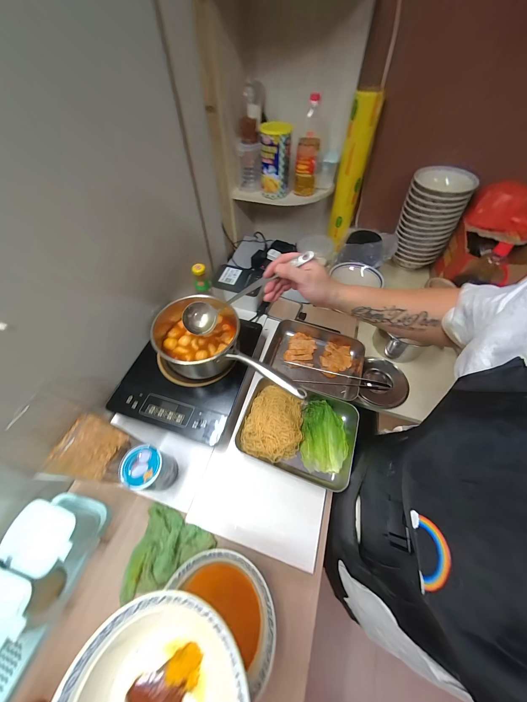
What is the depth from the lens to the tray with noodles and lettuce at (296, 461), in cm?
56.3
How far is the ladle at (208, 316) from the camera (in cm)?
45.3
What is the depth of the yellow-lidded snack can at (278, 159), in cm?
81.4
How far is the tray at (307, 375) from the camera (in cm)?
67.8
